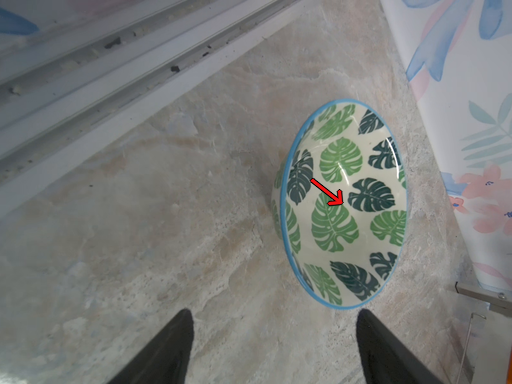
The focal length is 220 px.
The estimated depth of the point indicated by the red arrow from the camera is 191 millimeters.
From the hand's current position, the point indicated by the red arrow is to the right.
